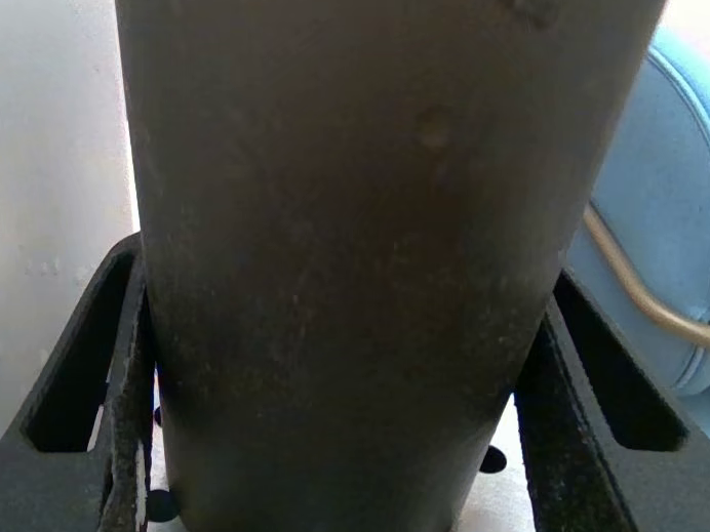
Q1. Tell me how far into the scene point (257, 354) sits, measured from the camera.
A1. Roughly 69 millimeters.

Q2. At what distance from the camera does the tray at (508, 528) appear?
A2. It's about 111 millimeters away.

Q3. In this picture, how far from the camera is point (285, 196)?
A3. Roughly 56 millimeters from the viewpoint.

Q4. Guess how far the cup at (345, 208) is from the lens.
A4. Its depth is about 56 millimeters.

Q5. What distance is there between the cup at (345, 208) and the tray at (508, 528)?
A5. Estimated: 76 millimeters.

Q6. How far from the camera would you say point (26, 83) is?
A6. It's 114 millimeters away.

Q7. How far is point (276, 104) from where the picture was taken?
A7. Point (276, 104) sits about 51 millimeters away.

